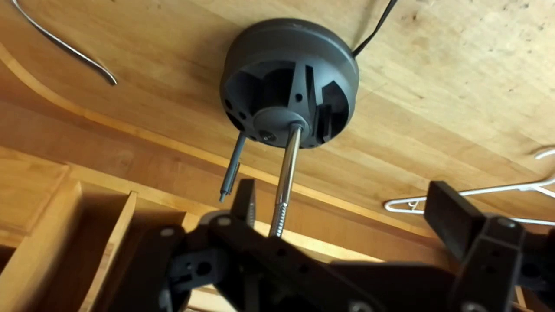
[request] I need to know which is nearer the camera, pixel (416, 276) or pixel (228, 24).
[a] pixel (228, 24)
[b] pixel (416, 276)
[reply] b
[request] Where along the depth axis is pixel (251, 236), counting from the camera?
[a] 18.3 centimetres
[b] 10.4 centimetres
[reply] b
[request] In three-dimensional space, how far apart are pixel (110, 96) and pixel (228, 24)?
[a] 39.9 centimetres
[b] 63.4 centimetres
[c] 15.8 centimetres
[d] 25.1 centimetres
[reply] d
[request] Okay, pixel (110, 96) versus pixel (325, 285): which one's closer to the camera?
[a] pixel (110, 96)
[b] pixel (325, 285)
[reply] b
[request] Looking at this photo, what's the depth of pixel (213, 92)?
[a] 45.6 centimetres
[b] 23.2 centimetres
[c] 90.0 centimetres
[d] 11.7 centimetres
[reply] a
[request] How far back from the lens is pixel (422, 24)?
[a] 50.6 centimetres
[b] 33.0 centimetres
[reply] b
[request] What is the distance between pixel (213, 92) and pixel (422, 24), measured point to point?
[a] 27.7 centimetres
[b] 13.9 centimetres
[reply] a
